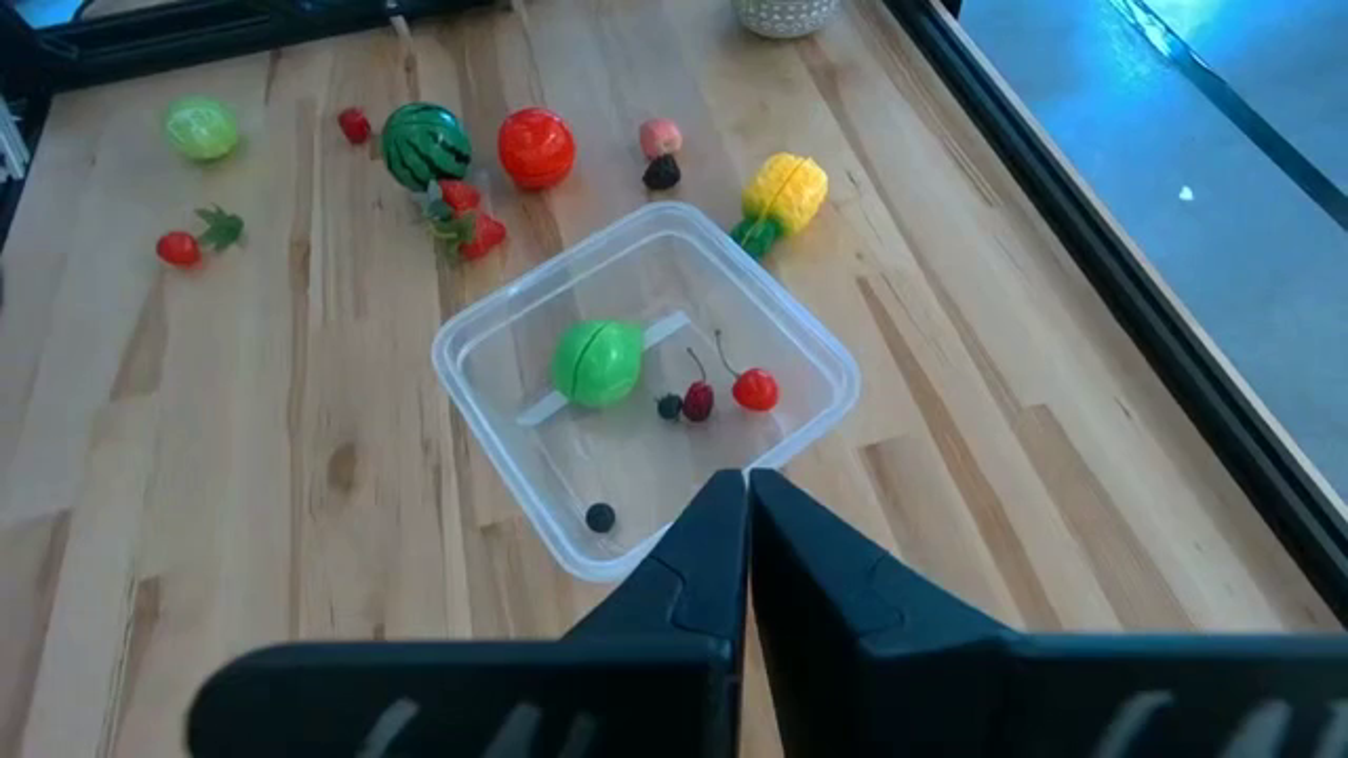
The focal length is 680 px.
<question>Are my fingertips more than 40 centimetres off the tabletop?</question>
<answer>Nope.</answer>
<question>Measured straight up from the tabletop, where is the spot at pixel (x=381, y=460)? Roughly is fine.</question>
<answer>0 centimetres.</answer>
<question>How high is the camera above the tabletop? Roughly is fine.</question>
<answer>36 centimetres.</answer>
